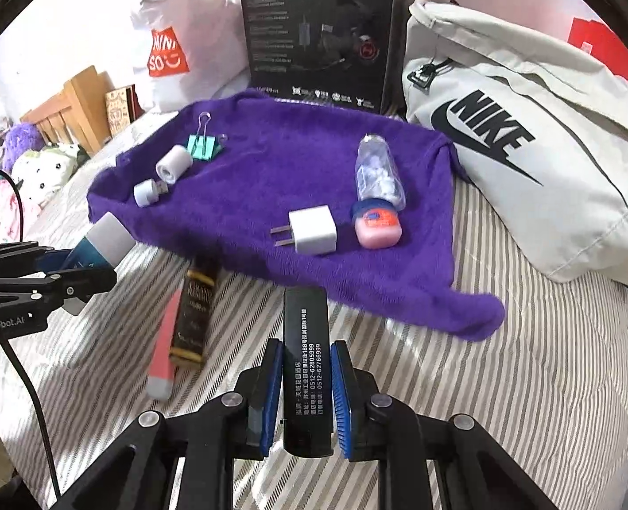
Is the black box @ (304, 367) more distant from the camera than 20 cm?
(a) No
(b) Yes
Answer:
(a)
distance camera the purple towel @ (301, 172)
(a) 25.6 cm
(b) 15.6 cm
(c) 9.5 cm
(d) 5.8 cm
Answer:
(a)
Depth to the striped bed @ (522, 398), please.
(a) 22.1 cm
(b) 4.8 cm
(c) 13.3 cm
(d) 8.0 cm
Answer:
(c)
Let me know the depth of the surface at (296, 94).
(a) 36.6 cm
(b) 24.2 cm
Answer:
(a)
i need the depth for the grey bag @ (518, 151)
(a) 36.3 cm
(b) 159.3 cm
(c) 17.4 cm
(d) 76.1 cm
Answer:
(c)
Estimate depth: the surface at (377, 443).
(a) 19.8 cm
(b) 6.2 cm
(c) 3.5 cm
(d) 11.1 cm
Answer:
(b)
